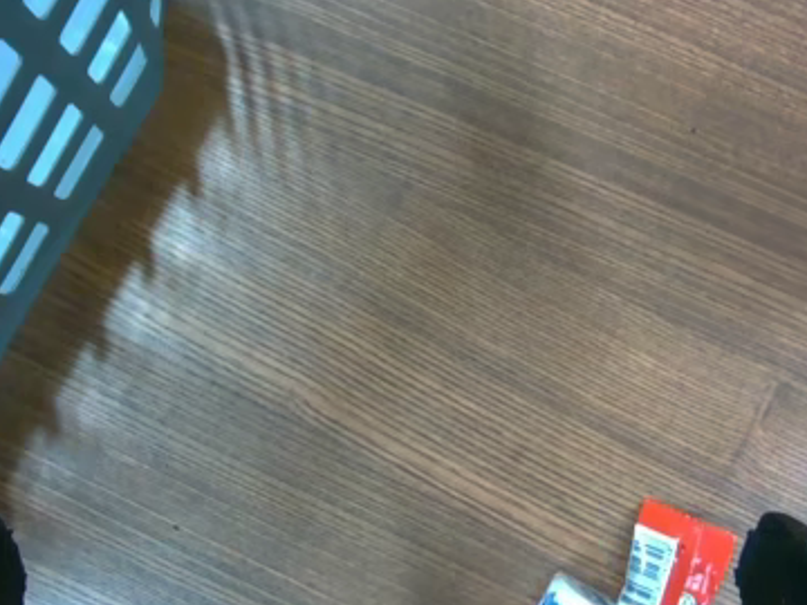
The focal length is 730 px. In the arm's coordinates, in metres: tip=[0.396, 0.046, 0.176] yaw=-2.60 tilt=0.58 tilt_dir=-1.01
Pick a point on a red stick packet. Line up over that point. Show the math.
Red stick packet: pixel (680, 559)
Where the gripper would land: (386, 448)
Gap right in the picture ≈ 0.110 m
Gap up in the picture ≈ -0.040 m
Picture right, in the arm's axes = (cos(yaw), sin(yaw)) = (cos(-2.60), sin(-2.60)) = (-0.857, -0.516)
Picture up, in the arm's axes = (-sin(yaw), cos(yaw)) = (0.516, -0.857)
Move = gap right · picture right + gap up · picture up = 0.110 · (-0.857, -0.516) + (-0.040) · (0.516, -0.857) = (-0.115, -0.022) m
Target = tip + move = (0.396, 0.046) + (-0.115, -0.022) = (0.281, 0.024) m
Distance to move = √((-0.115)² + (-0.022)²) = 0.117 m
Already lined up (within 0.02 m)? 0.117 ≥ 0.02, so no
